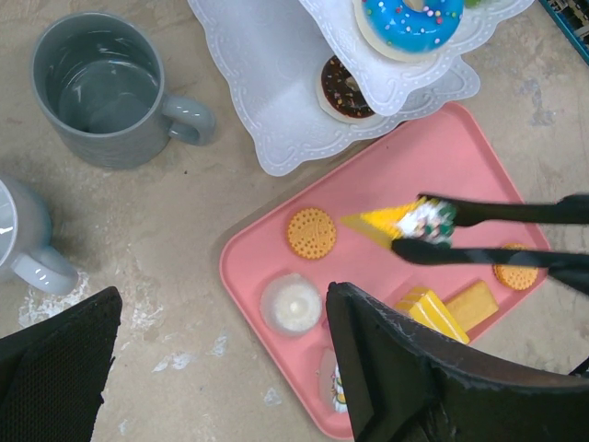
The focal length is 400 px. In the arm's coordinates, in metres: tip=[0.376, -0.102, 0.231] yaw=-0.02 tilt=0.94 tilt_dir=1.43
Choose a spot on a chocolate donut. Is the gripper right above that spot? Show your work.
Chocolate donut: pixel (340, 91)
Going straight down, the gripper lands at: (203, 275)
Offset right in the picture ≈ 0.119 m
Offset up in the picture ≈ 0.166 m
Picture right, in the arm's axes = (cos(yaw), sin(yaw)) = (cos(-0.02), sin(-0.02)) = (1.000, -0.020)
Picture up, in the arm's axes = (-sin(yaw), cos(yaw)) = (0.020, 1.000)
Move = offset right * picture right + offset up * picture up = 0.119 * (1.000, -0.020) + 0.166 * (0.020, 1.000) = (0.122, 0.164) m
New position = tip + move = (0.376, -0.102) + (0.122, 0.164) = (0.498, 0.062) m
Length of the move = sqrt(0.122^2 + 0.164^2) = 0.204 m
Lined up (within 0.02 m)? 0.204 >= 0.02, so no
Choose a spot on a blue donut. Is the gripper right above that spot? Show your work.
Blue donut: pixel (414, 31)
Going straight down, the gripper lands at: (203, 275)
Offset right in the picture ≈ 0.115 m
Offset up in the picture ≈ 0.148 m
Picture right, in the arm's axes = (cos(yaw), sin(yaw)) = (cos(-0.02), sin(-0.02)) = (1.000, -0.020)
Picture up, in the arm's axes = (-sin(yaw), cos(yaw)) = (0.020, 1.000)
Move = offset right * picture right + offset up * picture up = 0.115 * (1.000, -0.020) + 0.148 * (0.020, 1.000) = (0.118, 0.146) m
New position = tip + move = (0.376, -0.102) + (0.118, 0.146) = (0.494, 0.044) m
Length of the move = sqrt(0.118^2 + 0.146^2) = 0.188 m
Lined up (within 0.02 m)? 0.188 >= 0.02, so no
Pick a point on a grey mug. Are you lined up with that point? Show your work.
Grey mug: pixel (116, 117)
Going straight down, the gripper lands at: (203, 275)
Offset right in the picture ≈ -0.080 m
Offset up in the picture ≈ 0.139 m
Picture right, in the arm's axes = (cos(yaw), sin(yaw)) = (cos(-0.02), sin(-0.02)) = (1.000, -0.020)
Picture up, in the arm's axes = (-sin(yaw), cos(yaw)) = (0.020, 1.000)
Move = offset right * picture right + offset up * picture up = -0.080 * (1.000, -0.020) + 0.139 * (0.020, 1.000) = (-0.077, 0.141) m
New position = tip + move = (0.376, -0.102) + (-0.077, 0.141) = (0.299, 0.039) m
Length of the move = sqrt((-0.077)^2 + 0.141^2) = 0.161 m
Lined up (within 0.02 m)? 0.161 >= 0.02, so no
